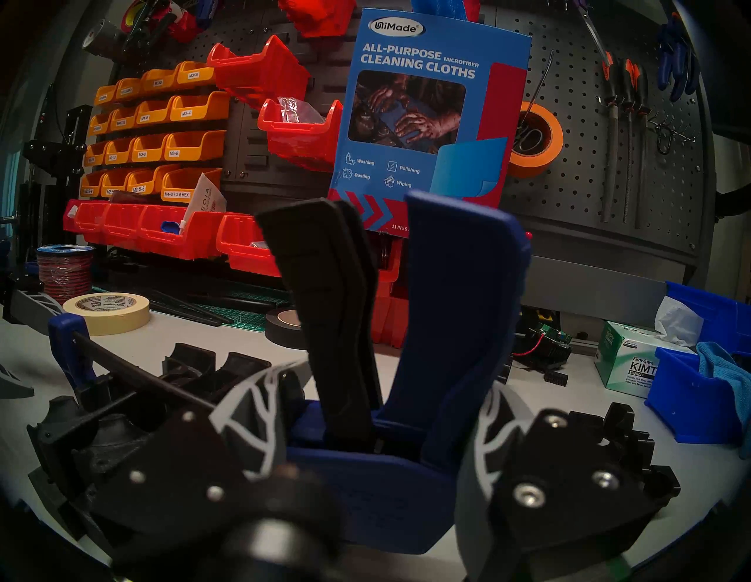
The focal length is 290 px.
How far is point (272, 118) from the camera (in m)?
0.366
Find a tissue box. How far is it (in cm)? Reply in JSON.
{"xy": [634, 365], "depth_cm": 32.1}
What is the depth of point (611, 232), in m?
0.432
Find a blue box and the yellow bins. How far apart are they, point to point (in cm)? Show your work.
Blue box: pixel (426, 109), depth ≈ 27.0 cm
Yellow bins: pixel (159, 140), depth ≈ 51.6 cm
Gap in the image plane ≈ 50.9 cm
Depth gap = 51.6 - 27.0 = 24.6 cm
Total distance = √(gap in the image plane² + depth gap²) = √(50.9² + 24.6²) = 56.5 cm
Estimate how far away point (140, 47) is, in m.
0.405
